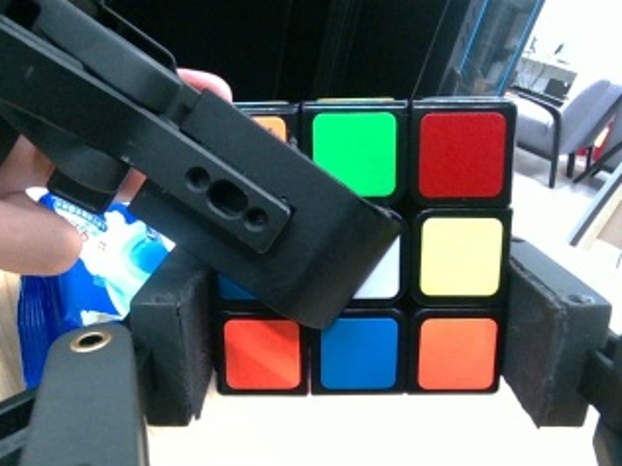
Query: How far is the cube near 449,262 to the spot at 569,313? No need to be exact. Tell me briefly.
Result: ~20 millimetres
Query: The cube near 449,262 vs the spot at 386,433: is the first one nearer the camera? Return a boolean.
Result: True
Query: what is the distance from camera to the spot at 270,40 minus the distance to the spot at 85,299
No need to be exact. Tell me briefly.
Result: It's 1138 millimetres farther away.
